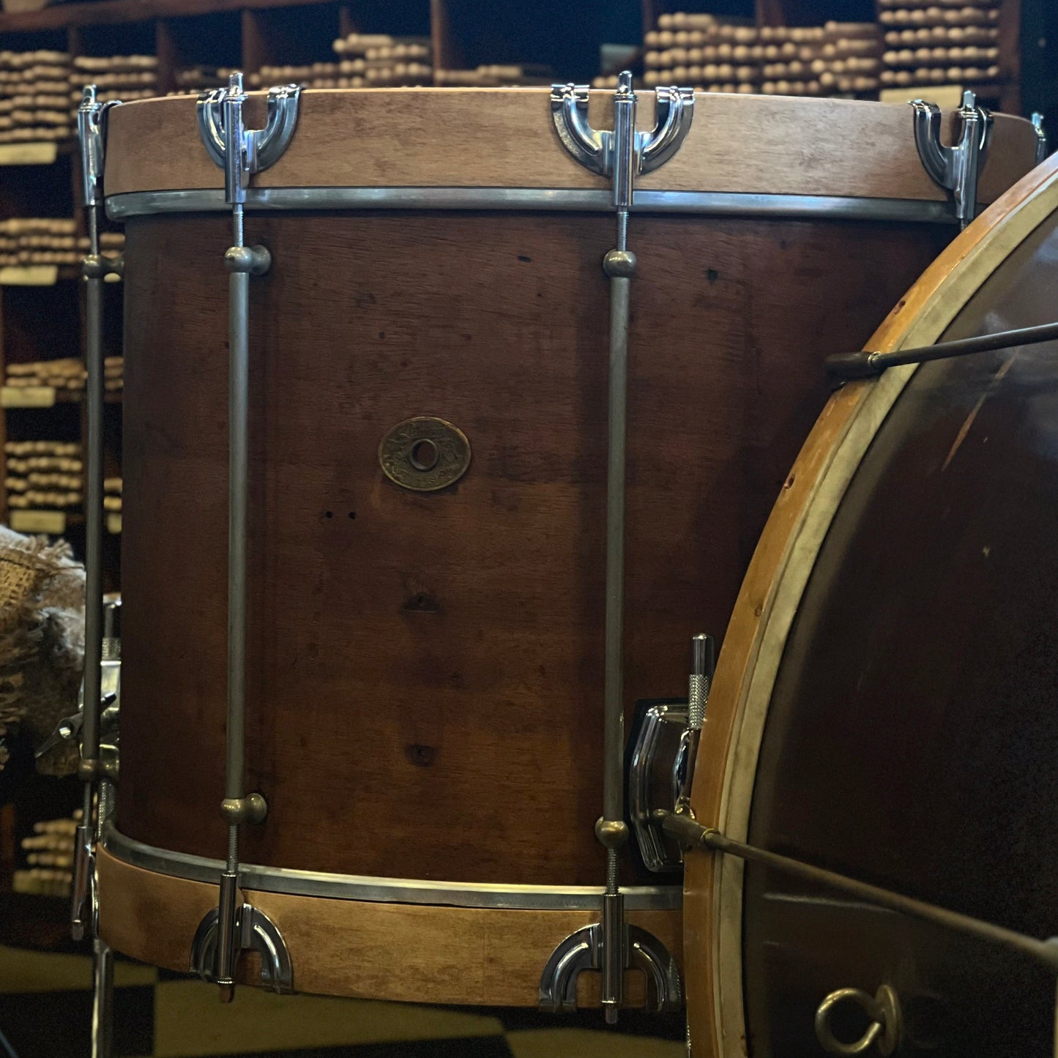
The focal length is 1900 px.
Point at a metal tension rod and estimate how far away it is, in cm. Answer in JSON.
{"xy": [242, 263], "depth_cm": 76.8}
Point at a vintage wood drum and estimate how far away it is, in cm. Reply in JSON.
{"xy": [466, 496], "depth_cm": 76.9}
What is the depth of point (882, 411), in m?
0.673
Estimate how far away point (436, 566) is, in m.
0.771
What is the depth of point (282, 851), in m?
0.787
